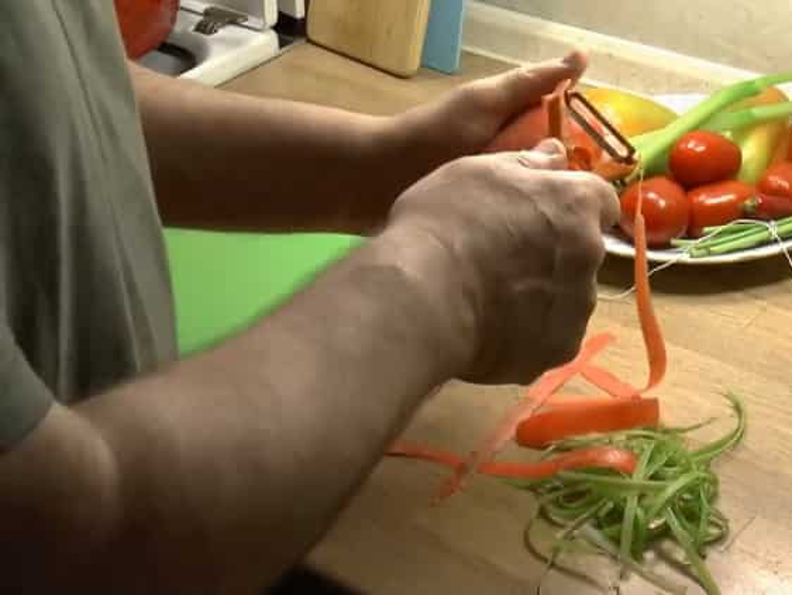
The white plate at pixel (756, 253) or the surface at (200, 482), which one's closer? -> The surface at (200, 482), I think.
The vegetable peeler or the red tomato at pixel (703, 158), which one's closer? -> The vegetable peeler, I think.
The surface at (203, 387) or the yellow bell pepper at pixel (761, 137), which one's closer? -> The surface at (203, 387), I think.
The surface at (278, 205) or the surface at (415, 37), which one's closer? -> The surface at (278, 205), I think.
